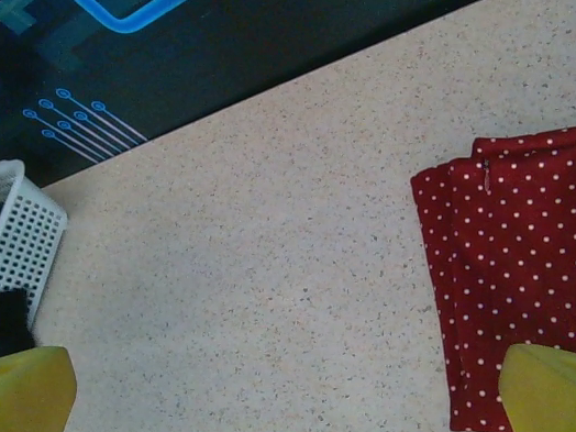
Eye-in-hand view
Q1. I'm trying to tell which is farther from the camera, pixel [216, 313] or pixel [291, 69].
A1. Pixel [291, 69]

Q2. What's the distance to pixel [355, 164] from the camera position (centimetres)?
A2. ~41.3cm

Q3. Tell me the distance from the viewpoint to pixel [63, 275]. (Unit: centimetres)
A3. ~59.9cm

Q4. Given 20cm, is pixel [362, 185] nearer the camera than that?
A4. No

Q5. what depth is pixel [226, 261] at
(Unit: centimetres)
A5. ~45.2cm

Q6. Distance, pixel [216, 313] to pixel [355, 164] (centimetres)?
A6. ~20.2cm

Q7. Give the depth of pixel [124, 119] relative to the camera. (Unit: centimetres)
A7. ~57.4cm

